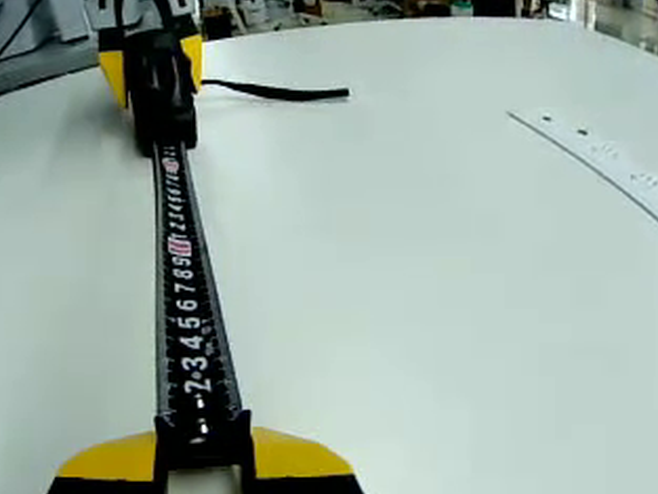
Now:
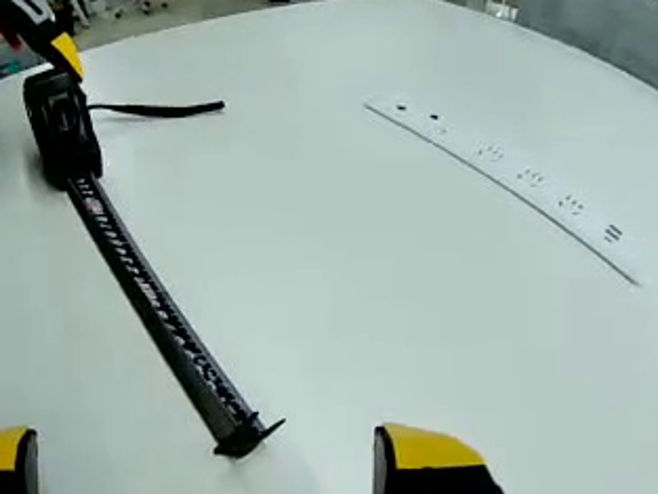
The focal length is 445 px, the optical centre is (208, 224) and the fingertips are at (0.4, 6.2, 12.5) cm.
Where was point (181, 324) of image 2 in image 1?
[209, 298]
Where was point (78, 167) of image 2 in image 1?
[169, 134]
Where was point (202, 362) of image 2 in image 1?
[212, 347]
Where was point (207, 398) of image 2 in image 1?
[186, 388]
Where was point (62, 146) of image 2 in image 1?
[149, 105]
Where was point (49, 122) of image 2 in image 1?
[139, 79]
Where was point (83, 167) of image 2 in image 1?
[174, 134]
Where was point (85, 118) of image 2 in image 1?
[183, 82]
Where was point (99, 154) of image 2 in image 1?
[194, 122]
